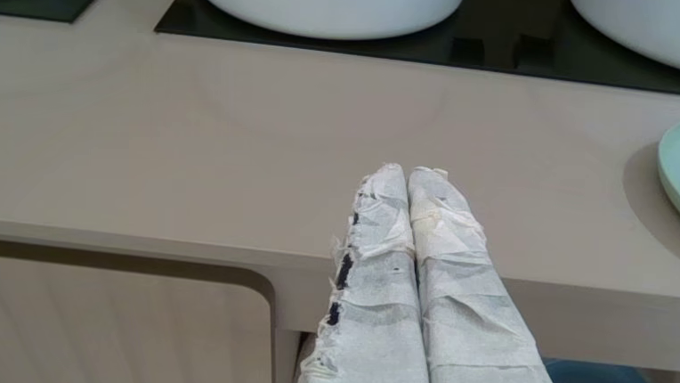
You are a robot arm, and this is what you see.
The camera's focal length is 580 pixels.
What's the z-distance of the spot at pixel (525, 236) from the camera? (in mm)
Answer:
The image puts the spot at pixel (525, 236) at a depth of 403 mm.
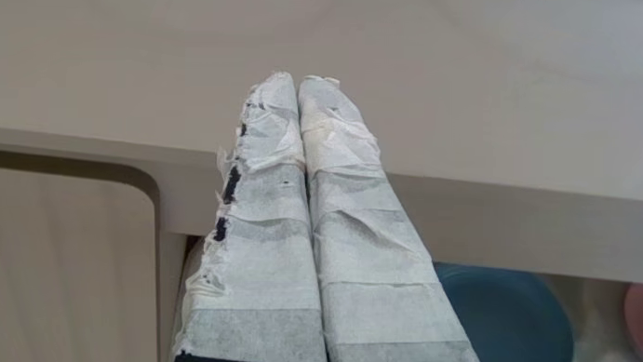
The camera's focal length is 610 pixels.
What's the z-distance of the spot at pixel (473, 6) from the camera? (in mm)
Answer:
The image puts the spot at pixel (473, 6) at a depth of 532 mm.
